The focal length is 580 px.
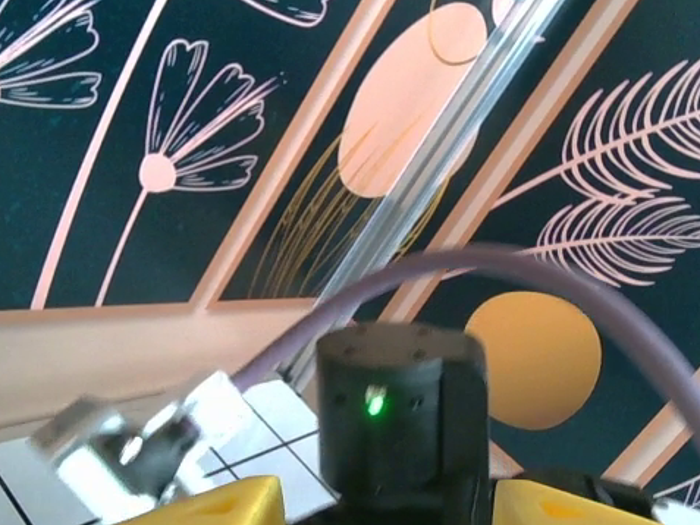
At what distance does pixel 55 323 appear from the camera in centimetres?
48.7

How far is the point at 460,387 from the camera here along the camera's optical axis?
217 mm

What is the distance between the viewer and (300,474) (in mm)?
648

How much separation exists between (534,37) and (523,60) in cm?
3.0

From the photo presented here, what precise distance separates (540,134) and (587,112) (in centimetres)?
6.0

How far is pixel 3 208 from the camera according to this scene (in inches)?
15.53

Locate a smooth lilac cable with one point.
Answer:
(618,292)

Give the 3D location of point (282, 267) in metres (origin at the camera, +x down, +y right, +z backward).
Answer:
(0.007, -0.080, -0.703)

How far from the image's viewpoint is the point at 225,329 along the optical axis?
0.697 m

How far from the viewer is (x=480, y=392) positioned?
0.711 ft

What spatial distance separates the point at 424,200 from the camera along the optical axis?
0.789 m

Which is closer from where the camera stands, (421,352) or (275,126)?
(421,352)

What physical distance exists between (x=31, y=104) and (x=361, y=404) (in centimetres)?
29.2

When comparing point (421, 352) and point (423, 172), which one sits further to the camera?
point (423, 172)

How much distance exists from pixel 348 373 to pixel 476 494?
6.8 centimetres

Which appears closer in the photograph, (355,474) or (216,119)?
(355,474)

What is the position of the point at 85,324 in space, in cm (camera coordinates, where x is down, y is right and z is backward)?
(5.5, -23.0, -51.6)

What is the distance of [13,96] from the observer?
357 mm
